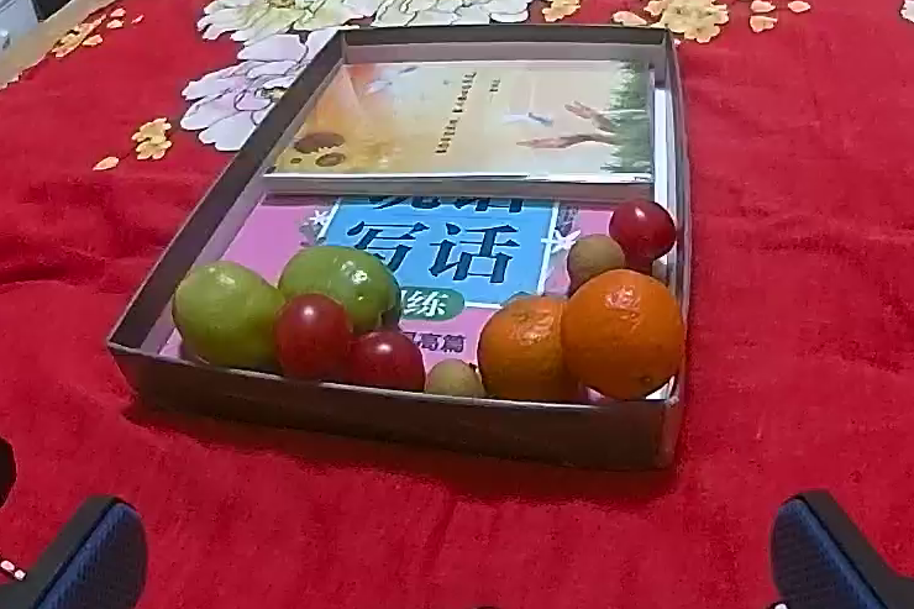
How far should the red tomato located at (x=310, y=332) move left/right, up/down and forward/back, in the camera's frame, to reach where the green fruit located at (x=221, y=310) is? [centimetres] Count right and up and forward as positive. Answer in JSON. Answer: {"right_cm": -3.5, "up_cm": 0.7, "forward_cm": 0.7}
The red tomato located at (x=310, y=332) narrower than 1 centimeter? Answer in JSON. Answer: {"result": false}
